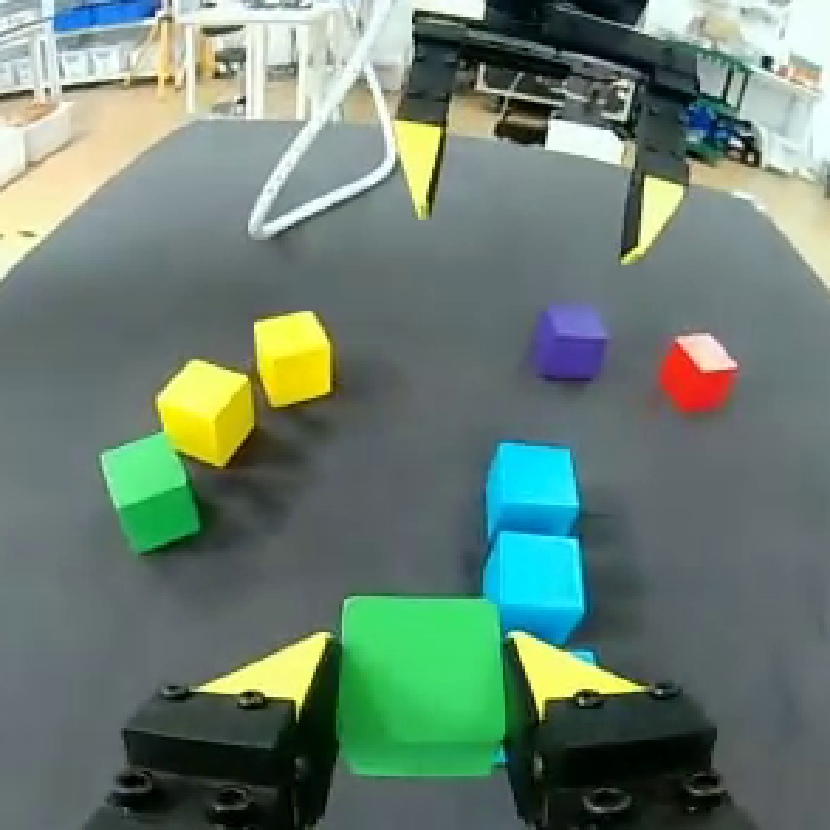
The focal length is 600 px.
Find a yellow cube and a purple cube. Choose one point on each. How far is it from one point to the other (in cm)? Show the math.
Yellow cube: pixel (295, 359), depth ≈ 26.4 cm
Purple cube: pixel (571, 331), depth ≈ 30.1 cm
Offset in the image plane ≈ 13.5 cm
Depth offset = 30.1 − 26.4 = 3.7 cm
Distance = √(offset in the image plane² + depth offset²) = √(13.5² + 3.7²) = 14.0 cm
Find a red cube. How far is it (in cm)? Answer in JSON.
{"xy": [695, 368], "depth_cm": 30.0}
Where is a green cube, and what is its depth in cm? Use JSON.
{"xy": [145, 475], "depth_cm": 20.1}
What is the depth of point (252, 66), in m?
2.343
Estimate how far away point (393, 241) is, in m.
0.405
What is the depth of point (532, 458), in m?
0.232
